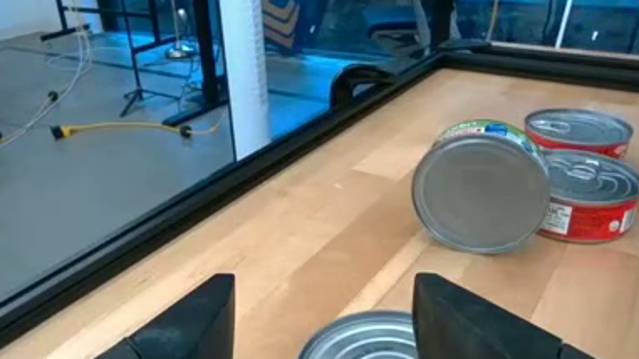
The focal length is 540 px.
Operator: A hand reaching in from which edge of the photo is more likely to knock the red-labelled tin at 597,187, right or left?
Robot: right
Operator: Suppose two grippers wait at opposite side edges of the image. Which one, right or left, has the shorter reach to the red-labelled tin at 597,187?
Robot: right
